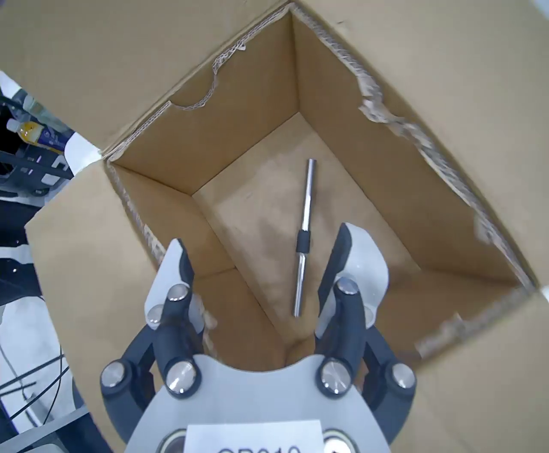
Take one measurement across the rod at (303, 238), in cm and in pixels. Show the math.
True size ≈ 23.4 cm
Edges: (295, 317), (312, 159)
Size in the image = √((312 − 295)² + (317 − 159)²) = 159 px
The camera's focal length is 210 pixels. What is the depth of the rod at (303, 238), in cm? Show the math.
Depth = focal length × true size / size in the image = 210 × 23.4 / 159 = 30.9 cm
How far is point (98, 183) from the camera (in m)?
0.201
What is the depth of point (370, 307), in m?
0.085
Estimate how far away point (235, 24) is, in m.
0.173
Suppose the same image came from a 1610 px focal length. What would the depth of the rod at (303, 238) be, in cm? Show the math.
Depth = focal length × true size / size in the image = 1610 × 23.4 / 159 = 236.9 cm
